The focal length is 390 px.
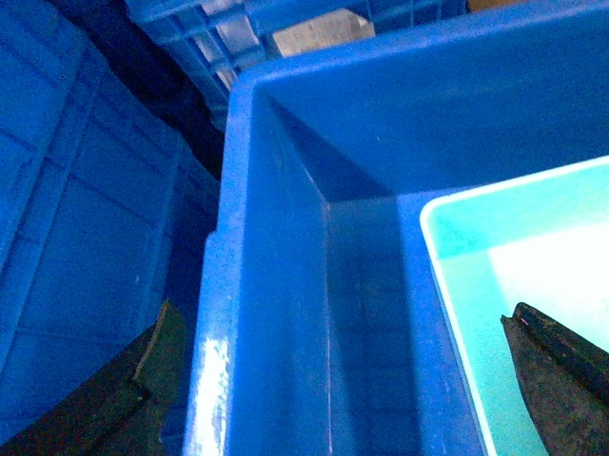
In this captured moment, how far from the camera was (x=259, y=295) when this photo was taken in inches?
8.33

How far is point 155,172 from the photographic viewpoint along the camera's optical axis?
0.45m

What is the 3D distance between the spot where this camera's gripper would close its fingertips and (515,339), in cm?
4.4

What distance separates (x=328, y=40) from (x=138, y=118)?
0.737 ft

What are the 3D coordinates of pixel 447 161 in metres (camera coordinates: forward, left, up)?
(0.312, -0.108, 0.061)

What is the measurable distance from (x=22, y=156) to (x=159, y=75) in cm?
21.6

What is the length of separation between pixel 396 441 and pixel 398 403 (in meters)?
0.03

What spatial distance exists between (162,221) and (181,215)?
38 mm

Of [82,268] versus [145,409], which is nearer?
[145,409]

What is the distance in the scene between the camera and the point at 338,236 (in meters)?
0.36

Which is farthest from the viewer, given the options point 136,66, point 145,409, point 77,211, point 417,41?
point 136,66

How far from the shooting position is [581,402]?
3.07 inches

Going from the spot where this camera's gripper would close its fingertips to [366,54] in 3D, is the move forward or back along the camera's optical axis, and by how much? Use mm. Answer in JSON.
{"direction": "forward", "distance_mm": 126}

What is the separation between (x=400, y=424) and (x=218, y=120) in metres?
0.39

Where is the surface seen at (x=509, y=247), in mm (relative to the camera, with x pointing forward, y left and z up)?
(314, -159, -9)

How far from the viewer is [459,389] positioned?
29.3cm

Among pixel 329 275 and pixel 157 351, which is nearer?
pixel 157 351

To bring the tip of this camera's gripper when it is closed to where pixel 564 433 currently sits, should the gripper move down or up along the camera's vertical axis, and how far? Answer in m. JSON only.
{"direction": "down", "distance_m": 0.020}

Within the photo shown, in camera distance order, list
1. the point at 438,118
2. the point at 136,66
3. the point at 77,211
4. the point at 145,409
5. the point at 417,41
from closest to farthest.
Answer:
the point at 145,409
the point at 417,41
the point at 438,118
the point at 77,211
the point at 136,66

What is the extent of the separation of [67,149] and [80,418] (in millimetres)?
340

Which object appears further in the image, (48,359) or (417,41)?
(48,359)

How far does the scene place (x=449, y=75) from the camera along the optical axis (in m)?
0.23

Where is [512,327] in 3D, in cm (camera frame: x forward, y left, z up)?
(11.3, -5.8, -2.7)

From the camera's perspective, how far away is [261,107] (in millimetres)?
246

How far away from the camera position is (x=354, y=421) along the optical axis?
306 mm

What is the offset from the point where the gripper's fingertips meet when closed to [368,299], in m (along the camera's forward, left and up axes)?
(0.237, -0.039, -0.032)

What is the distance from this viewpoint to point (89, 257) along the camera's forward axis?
1.166 ft
